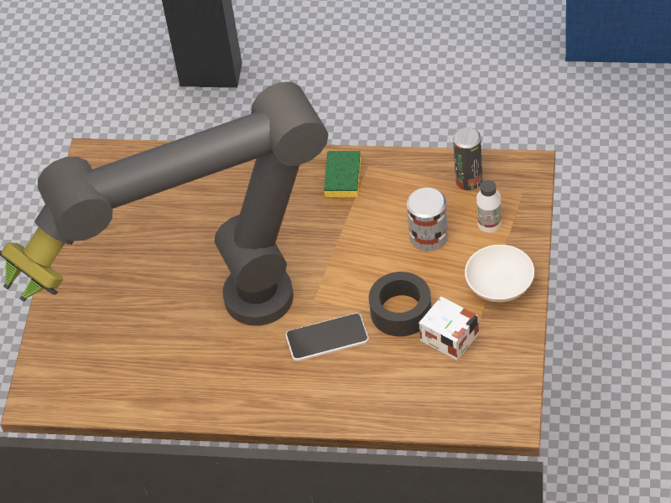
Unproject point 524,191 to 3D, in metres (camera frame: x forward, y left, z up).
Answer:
(3.881, -0.368, 0.117)

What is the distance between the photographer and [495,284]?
3.74 m

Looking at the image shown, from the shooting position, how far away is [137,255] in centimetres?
386.4

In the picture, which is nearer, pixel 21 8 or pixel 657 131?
pixel 657 131

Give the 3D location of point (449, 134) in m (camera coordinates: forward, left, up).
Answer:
(4.987, -0.284, 0.293)

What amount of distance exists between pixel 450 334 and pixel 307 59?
172.9 cm

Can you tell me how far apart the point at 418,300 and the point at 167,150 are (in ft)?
1.98

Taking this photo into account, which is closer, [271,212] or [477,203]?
[271,212]

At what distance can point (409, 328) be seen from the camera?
367.2cm

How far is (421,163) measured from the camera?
3.95 meters

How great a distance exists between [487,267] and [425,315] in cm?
19.2

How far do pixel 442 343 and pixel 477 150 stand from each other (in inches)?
16.04

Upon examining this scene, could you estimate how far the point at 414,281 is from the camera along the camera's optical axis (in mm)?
3706

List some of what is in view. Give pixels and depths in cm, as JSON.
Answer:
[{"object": "bowl", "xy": [499, 272], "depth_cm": 375.7}]

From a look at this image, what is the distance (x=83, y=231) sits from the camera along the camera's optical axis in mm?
3427

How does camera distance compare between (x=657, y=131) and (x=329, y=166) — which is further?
(x=657, y=131)

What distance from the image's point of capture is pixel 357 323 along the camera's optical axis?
3707mm

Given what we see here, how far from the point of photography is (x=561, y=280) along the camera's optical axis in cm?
467.5
